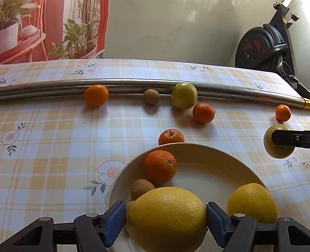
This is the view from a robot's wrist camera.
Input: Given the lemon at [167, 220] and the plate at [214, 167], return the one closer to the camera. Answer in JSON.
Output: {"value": "lemon"}
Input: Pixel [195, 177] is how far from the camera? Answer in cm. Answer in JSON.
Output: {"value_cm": 26.2}
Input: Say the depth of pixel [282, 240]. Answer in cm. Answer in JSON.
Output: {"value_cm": 6.3}
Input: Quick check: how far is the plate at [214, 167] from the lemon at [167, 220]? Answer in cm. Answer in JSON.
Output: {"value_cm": 17.3}
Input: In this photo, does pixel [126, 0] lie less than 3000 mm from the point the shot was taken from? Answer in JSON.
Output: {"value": true}
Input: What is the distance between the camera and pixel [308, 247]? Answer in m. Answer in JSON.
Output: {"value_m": 0.054}
